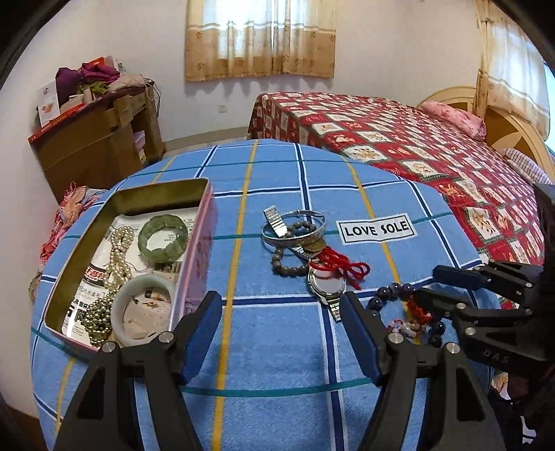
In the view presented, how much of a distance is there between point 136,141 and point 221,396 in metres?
1.604

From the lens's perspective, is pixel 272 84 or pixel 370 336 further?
pixel 272 84

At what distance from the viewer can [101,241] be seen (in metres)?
0.195

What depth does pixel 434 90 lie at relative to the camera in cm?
140.8

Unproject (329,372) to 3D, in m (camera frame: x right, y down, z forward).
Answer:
(0.035, 0.095, 0.128)

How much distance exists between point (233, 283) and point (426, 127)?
46.63 inches

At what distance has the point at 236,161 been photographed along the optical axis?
328 millimetres

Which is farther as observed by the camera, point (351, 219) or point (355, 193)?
point (355, 193)

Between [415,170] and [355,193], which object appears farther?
[415,170]

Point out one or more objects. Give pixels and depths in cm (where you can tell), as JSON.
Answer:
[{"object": "silver bangle", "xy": [295, 228]}, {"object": "red quilt", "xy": [433, 152], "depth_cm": 47.7}, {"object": "blue plaid towel", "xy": [277, 347], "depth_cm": 14.3}, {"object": "pink tin", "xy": [194, 250], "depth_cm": 16.1}, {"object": "brown bead bracelet", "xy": [287, 270]}, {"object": "pale jade bangle", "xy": [142, 308]}]

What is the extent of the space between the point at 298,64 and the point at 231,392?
2.329 m

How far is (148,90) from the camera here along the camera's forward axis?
4.030ft

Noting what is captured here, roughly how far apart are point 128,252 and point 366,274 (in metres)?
0.256

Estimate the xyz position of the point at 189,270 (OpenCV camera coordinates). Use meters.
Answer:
(-0.067, 0.023, 0.146)

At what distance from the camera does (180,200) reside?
0.240 meters

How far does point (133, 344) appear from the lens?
0.119 metres

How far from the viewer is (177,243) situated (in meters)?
0.195

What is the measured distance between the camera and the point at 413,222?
224 mm
